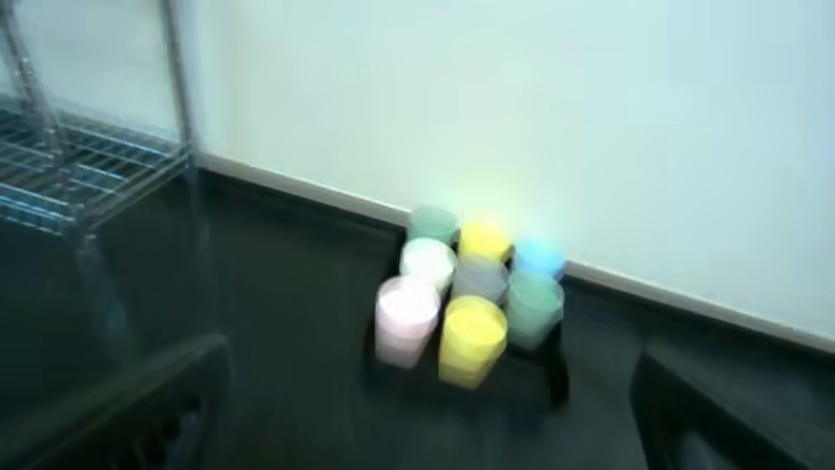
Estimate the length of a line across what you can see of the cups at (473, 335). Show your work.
Real size ≈ 11.7 cm
Endpoints: (466, 387), (479, 297)
Size in the image = √((479 - 466)² + (387 - 297)²) = 91 px
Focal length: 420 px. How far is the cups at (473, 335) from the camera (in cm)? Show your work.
Distance = focal length · real size / size in the image = 420 · 11.7 / 91 = 54.0 cm
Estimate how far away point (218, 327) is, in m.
0.537
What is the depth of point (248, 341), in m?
0.529
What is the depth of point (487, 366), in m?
0.542
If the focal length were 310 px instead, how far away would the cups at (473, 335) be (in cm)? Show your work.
Distance = focal length · real size / size in the image = 310 · 11.7 / 91 = 39.9 cm
